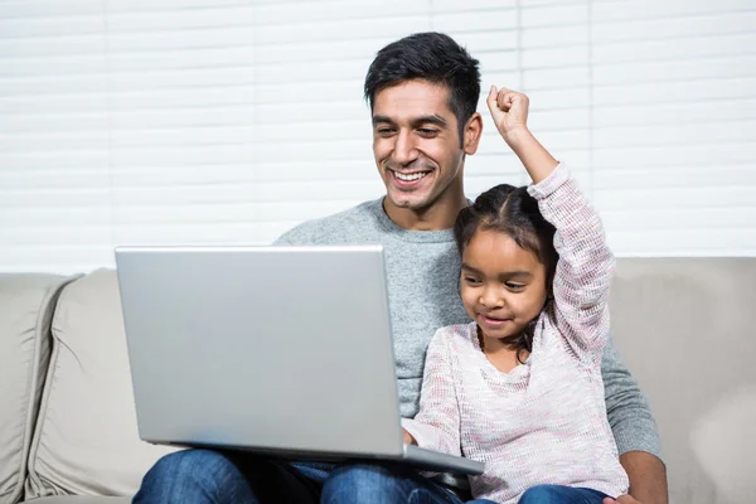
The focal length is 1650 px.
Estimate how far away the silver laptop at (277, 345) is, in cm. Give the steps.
Edge pixels: (116, 250), (482, 471)
Real span ≈ 42.4 cm
Apparent span = √((482 − 116)² + (471 − 250)²) = 428 px
Distance from the camera = focal length × real span ÷ apparent span = 1650 × 42.4 ÷ 428 = 163.5 cm
